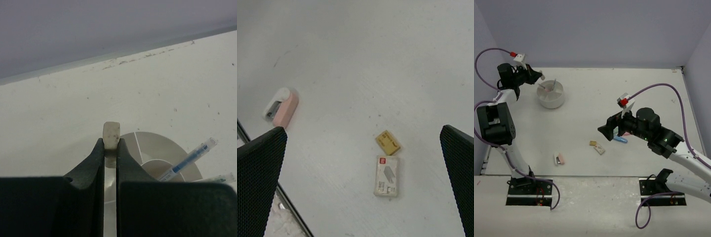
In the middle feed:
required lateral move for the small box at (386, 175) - Right.
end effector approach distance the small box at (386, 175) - 6.3 cm.
